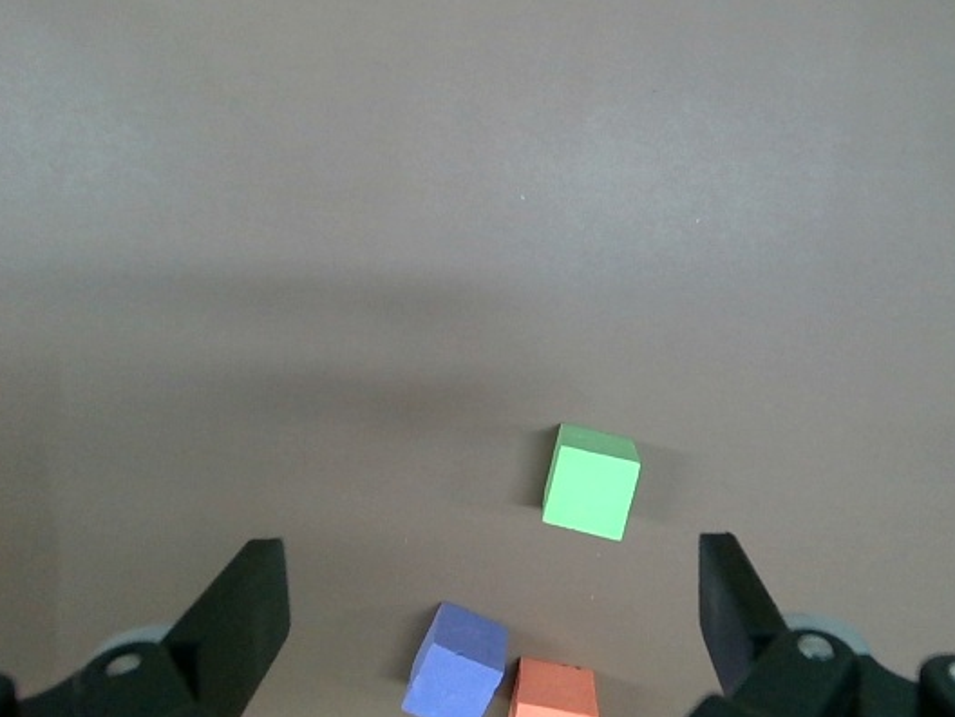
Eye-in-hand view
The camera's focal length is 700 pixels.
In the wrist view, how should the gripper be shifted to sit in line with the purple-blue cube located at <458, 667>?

Correction is 4.7 cm to the left and 25.9 cm down.

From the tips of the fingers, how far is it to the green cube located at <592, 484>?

Estimated at 35.5 cm.

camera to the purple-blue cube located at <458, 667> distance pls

Its depth is about 51.4 cm.

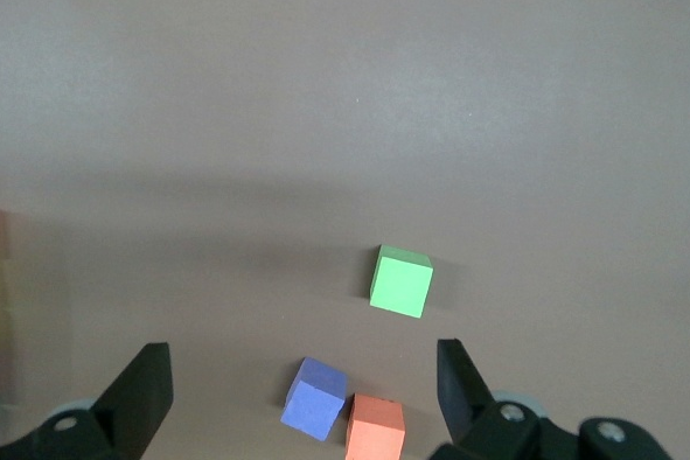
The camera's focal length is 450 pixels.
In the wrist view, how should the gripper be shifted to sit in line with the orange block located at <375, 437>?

Correction is 6.1 cm to the right and 28.4 cm down.

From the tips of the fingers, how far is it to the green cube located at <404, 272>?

Estimated at 36.0 cm.

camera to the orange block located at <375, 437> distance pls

Its depth is about 53.2 cm.

